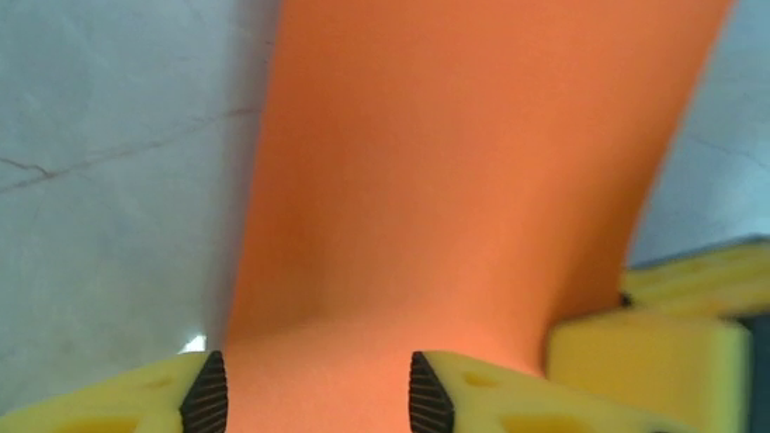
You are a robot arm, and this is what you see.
Tell me the up/down offset of the orange sheet at 499,27 relative to the end effector's line of sight in the wrist image.
4.9 cm up

The orange sheet at 499,27 on the left side of the tool? Write 1 for yes and 0 for no.
0

What forward advance puts the fingertips level with the orange sheet at 499,27?
4.9 cm

